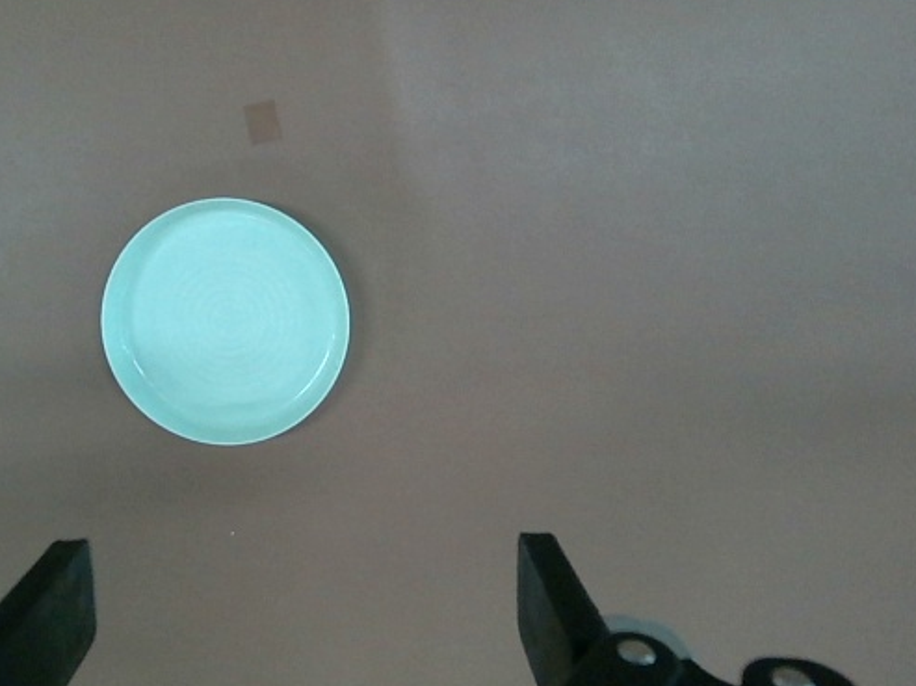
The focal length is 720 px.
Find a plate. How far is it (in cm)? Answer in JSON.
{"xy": [223, 302], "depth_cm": 54.9}
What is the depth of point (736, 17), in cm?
52.9
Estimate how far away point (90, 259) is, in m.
0.549
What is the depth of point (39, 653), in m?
0.124
